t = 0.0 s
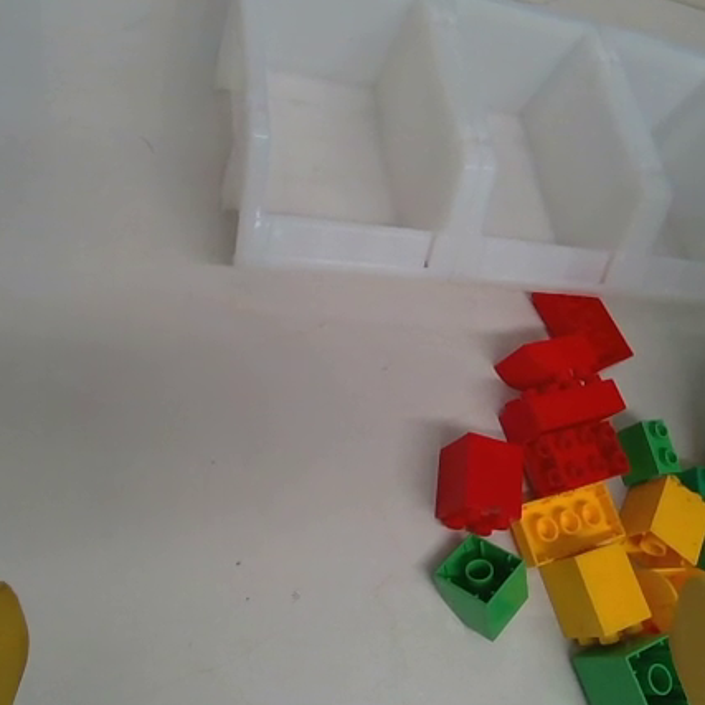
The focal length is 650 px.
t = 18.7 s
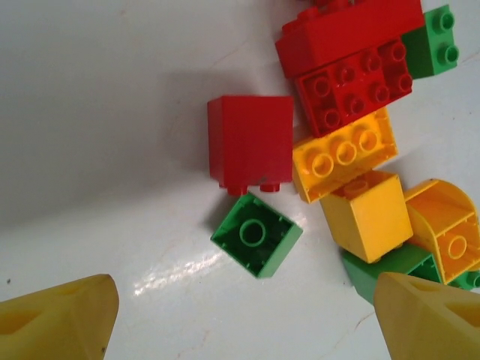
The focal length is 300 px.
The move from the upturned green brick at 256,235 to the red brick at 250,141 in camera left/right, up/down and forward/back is 0.4cm left, 4.4cm up and 2.6cm back.
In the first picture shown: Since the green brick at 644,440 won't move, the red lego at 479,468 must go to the right in the image to meet it.
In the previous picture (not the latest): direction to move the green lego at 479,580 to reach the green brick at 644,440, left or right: right
